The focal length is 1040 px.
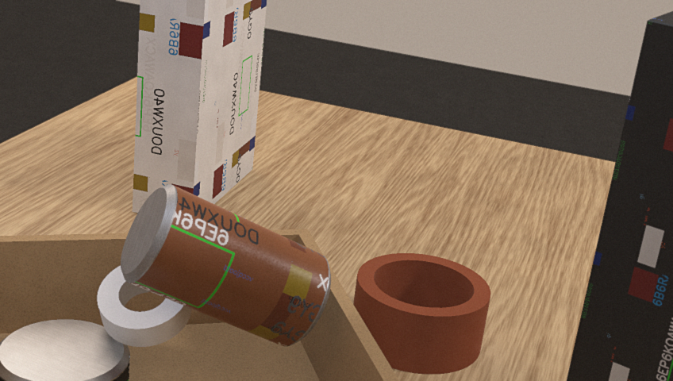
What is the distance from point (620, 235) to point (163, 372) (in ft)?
1.053

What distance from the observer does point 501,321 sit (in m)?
0.839

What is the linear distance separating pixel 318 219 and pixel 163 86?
197 mm

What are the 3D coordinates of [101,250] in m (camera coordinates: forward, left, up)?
(0.733, 0.165, -0.042)

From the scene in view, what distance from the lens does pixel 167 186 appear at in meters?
0.644

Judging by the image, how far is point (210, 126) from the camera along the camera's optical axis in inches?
37.00

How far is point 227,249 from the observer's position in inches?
24.97

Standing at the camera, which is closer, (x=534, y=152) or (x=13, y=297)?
(x=13, y=297)

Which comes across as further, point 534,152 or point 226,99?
point 534,152

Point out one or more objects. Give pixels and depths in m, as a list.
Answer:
- can [225,267]: 0.633 m

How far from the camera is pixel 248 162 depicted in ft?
3.507

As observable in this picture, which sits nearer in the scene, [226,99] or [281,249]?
[281,249]

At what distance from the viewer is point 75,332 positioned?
0.681m

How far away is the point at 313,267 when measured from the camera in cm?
66.8

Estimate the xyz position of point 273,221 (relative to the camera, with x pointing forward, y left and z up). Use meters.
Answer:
(0.971, 0.059, -0.029)

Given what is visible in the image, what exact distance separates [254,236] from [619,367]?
0.233m

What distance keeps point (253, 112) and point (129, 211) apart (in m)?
0.172

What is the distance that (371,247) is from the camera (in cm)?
94.3
